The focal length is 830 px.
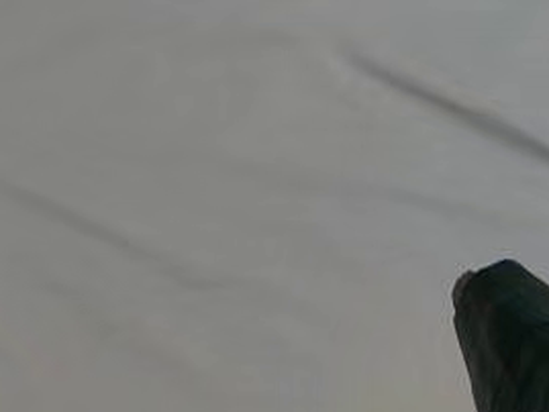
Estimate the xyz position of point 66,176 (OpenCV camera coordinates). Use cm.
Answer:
(-12.2, -1.8, 47.2)

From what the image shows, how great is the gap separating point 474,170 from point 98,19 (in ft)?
0.902

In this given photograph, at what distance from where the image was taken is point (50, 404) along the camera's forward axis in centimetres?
37.9

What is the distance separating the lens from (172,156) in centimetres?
50.1

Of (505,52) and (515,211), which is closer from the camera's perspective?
(515,211)

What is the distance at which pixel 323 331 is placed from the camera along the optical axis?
442 millimetres

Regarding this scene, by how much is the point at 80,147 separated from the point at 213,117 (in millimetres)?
91

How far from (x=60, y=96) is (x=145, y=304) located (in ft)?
0.551

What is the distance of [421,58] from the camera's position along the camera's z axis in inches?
24.35

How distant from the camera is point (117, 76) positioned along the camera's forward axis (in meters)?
0.539

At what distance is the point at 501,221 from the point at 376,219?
0.261ft

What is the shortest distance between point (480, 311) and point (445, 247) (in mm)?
407

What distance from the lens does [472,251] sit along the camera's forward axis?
0.507 meters

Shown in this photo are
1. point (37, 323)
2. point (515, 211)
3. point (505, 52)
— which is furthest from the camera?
point (505, 52)

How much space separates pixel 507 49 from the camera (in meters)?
0.647

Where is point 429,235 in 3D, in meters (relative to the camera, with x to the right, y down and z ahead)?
(0.089, 0.017, 0.507)

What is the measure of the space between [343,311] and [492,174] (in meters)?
0.161

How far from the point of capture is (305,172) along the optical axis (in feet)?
1.697

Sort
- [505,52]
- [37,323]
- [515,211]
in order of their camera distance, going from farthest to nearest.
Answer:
1. [505,52]
2. [515,211]
3. [37,323]

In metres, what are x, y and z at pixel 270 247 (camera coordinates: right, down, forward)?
(-0.003, 0.023, 0.472)

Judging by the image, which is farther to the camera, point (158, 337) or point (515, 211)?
point (515, 211)

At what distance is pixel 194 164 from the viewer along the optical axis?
501 millimetres
